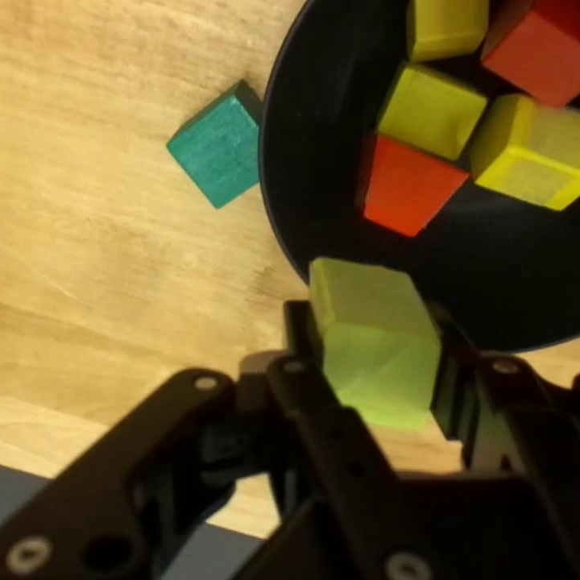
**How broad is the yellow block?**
Maybe 2.9cm.

